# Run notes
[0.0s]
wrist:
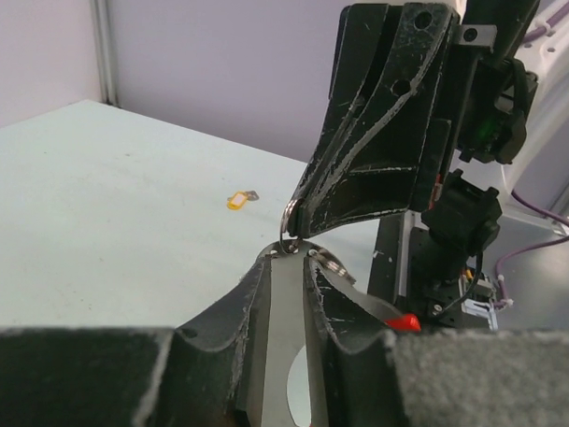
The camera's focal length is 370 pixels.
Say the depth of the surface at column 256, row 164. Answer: 0.718m
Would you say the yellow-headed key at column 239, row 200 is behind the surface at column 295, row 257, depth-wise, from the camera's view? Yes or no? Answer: yes
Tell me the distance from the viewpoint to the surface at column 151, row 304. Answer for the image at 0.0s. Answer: 0.404m
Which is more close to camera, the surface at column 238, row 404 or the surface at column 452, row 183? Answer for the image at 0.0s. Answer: the surface at column 238, row 404
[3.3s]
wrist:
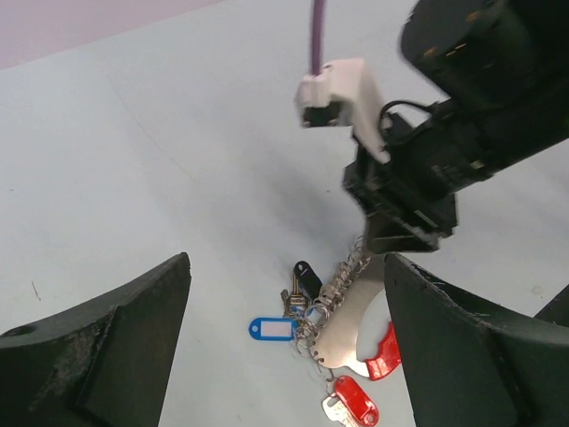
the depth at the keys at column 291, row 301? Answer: 0.367m
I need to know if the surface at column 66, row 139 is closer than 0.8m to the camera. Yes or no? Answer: yes
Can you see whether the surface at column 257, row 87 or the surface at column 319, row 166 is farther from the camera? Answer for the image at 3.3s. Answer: the surface at column 257, row 87
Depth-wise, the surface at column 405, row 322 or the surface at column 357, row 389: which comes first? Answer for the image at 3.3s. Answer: the surface at column 405, row 322
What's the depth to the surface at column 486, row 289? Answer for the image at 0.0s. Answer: 0.506m
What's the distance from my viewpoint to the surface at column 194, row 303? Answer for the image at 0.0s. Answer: 0.415m
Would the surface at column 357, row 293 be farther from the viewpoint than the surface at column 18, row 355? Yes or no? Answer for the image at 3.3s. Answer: yes
